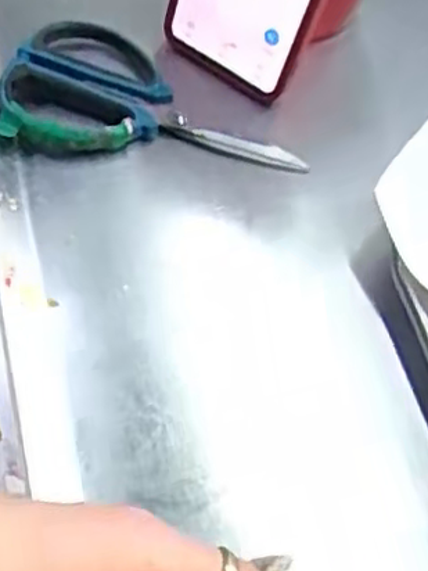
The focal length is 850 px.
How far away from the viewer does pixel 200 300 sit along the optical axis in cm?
40.8

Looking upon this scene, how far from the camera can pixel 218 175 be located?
17.82 inches

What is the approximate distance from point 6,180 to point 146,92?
0.305 feet

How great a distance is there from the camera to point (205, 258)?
421mm

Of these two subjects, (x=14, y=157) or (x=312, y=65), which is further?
(x=312, y=65)

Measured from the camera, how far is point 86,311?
0.40 m

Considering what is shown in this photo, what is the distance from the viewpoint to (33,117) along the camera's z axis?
0.45 m

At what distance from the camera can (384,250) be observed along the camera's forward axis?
1.400 feet

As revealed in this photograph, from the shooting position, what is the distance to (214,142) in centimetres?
46.3

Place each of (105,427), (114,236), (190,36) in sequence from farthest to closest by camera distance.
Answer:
1. (190,36)
2. (114,236)
3. (105,427)

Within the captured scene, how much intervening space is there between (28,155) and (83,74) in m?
0.06

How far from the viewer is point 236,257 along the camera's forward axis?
1.401ft

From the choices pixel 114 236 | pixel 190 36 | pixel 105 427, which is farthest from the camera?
pixel 190 36

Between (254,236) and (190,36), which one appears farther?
(190,36)

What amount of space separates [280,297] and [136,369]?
0.267 ft

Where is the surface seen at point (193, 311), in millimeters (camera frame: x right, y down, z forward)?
(-10, 12, 404)

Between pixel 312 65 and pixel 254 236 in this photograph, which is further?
pixel 312 65

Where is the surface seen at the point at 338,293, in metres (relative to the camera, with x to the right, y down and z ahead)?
(0.059, 0.004, 0.421)

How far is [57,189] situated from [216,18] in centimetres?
13.3

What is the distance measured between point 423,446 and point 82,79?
25.5cm

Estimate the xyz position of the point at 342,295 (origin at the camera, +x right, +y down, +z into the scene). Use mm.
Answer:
(60, 5, 420)

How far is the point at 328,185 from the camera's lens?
0.46m

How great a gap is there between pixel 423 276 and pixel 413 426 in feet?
0.23
